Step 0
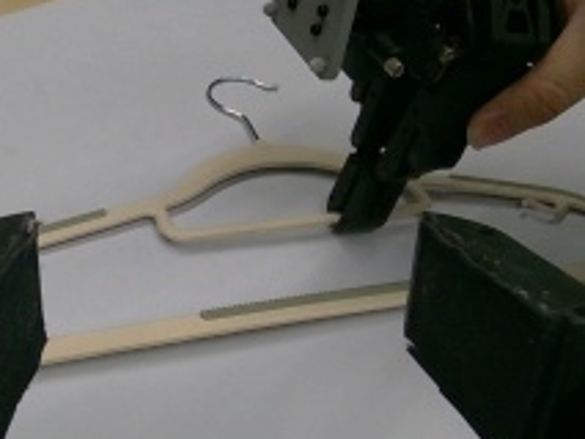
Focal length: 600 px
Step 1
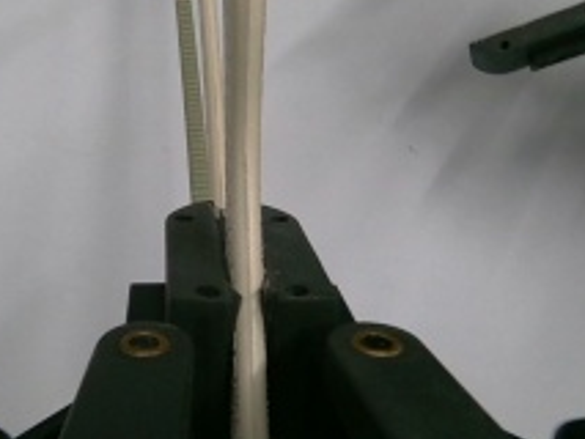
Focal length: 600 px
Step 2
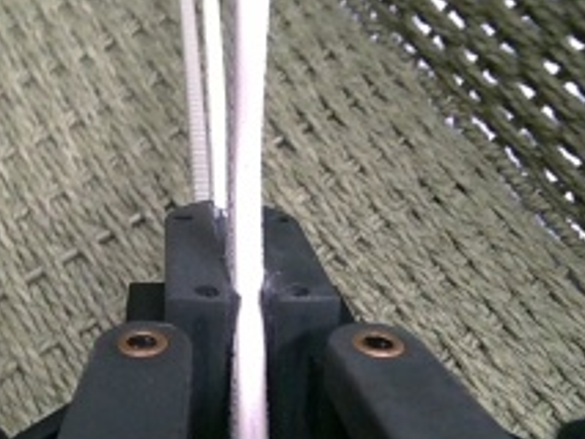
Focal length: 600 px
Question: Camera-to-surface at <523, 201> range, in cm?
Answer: 24.1 centimetres

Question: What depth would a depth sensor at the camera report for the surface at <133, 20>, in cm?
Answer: 24.2 centimetres

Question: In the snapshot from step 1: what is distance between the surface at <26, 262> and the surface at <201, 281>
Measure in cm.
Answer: 12.4 centimetres

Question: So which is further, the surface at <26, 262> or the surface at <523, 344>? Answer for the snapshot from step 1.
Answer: The surface at <523, 344>

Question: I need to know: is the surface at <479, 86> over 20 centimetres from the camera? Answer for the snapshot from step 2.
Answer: Yes

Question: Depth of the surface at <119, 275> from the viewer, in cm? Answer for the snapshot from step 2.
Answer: 19.6 centimetres

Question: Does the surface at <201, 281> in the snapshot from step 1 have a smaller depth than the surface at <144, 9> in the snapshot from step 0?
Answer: Yes

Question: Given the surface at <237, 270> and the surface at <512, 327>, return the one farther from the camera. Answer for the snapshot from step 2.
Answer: The surface at <512, 327>

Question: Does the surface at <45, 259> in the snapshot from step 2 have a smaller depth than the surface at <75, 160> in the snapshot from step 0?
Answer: Yes

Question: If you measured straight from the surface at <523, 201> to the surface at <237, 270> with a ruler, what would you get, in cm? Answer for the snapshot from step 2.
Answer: 17.8 centimetres

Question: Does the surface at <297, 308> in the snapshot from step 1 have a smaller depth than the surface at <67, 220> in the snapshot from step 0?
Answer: Yes

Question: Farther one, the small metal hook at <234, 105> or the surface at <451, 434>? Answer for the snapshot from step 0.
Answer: The small metal hook at <234, 105>

